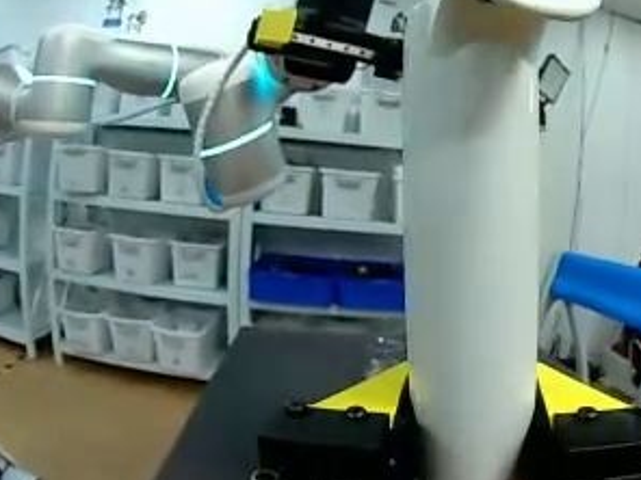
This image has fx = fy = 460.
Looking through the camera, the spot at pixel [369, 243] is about 2.75 m away.
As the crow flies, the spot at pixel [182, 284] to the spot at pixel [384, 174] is 1.27 m.
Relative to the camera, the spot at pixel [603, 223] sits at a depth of 2.66 m.
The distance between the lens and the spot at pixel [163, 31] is 2.70 m.
